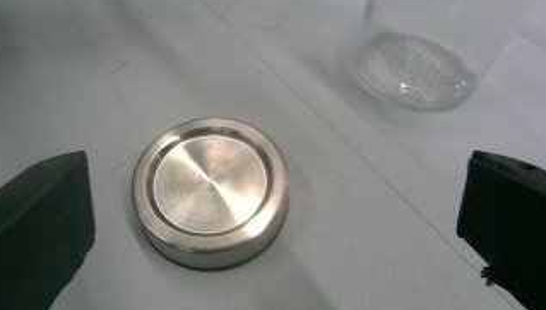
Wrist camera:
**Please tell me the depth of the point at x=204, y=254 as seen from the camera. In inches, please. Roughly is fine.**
6 inches.

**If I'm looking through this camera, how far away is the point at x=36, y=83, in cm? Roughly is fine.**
22 centimeters.

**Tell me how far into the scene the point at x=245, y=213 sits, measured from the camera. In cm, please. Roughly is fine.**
16 centimeters.

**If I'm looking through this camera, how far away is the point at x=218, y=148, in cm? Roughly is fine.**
18 centimeters.

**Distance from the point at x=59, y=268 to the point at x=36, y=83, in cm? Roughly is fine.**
20 centimeters.

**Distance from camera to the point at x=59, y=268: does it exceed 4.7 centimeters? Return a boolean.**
True

